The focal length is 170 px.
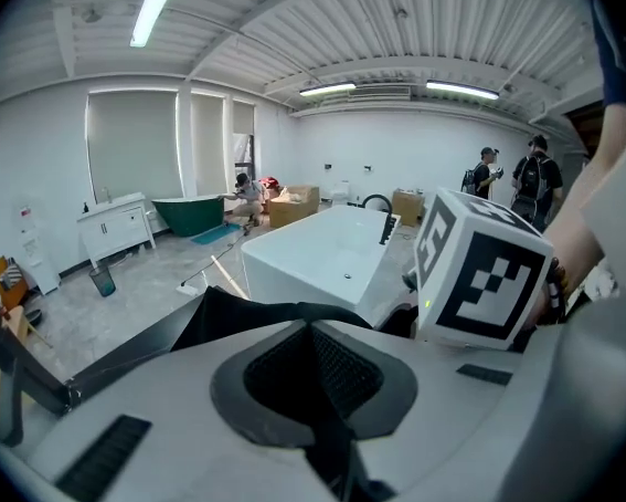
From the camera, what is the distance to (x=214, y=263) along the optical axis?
1801 millimetres

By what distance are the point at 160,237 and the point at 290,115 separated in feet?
15.042

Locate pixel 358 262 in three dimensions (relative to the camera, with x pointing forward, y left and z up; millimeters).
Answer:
(1702, -469, -122)

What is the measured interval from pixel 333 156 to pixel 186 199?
3887 millimetres

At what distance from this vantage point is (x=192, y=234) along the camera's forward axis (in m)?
2.464

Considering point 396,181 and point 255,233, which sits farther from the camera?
point 396,181

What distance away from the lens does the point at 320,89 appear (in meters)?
2.492

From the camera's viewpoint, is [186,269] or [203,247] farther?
[203,247]

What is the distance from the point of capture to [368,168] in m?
4.028

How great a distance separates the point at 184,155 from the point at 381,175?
448.4 centimetres

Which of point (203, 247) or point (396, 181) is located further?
point (396, 181)

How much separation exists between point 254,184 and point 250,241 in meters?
2.155

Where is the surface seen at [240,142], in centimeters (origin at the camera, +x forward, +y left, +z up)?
(343.5, 179.8, 268.7)

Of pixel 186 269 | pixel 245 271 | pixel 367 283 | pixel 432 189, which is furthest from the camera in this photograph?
pixel 432 189

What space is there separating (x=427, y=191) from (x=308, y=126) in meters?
3.830

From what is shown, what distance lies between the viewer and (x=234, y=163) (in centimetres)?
341.1

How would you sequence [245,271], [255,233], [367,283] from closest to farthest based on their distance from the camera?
[367,283]
[245,271]
[255,233]

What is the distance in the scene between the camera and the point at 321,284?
2.256 ft

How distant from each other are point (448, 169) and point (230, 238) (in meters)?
4.809

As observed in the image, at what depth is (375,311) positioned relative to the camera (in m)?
1.339

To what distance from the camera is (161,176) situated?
7.171 ft

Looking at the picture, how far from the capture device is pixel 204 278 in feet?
5.083

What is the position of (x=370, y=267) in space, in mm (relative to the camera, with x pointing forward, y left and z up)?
(818, -289, -82)
